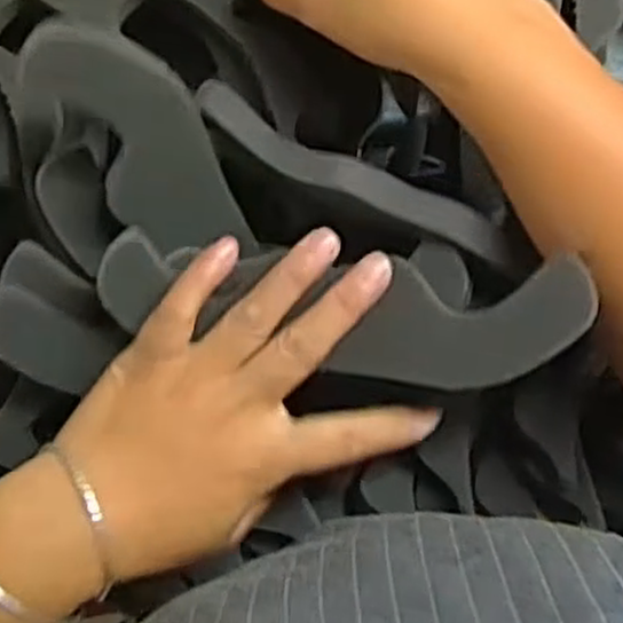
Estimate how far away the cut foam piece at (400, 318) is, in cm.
37.4
